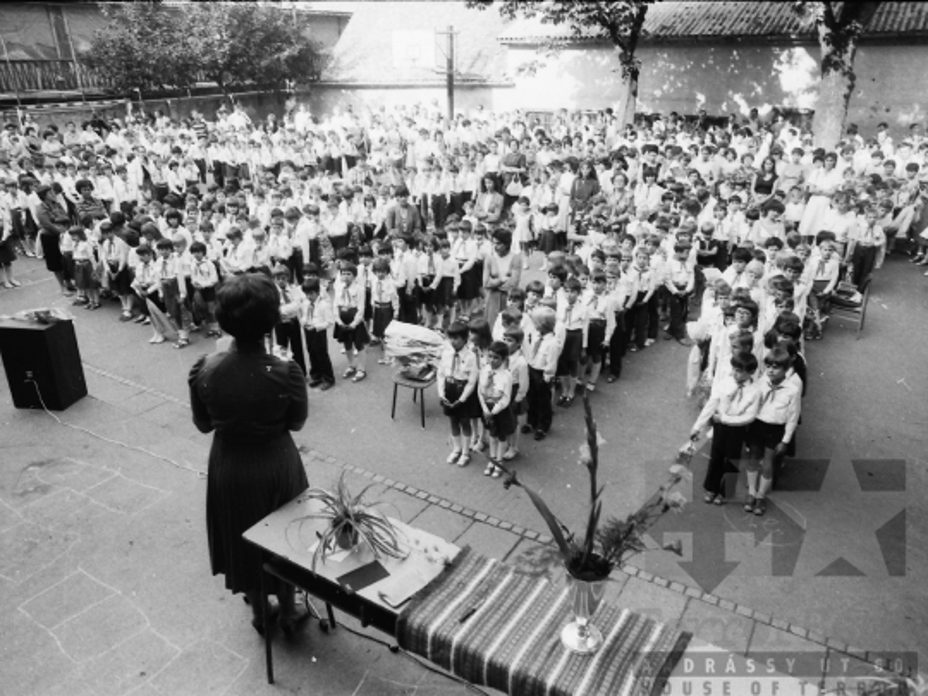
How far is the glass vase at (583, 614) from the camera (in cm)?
321.3
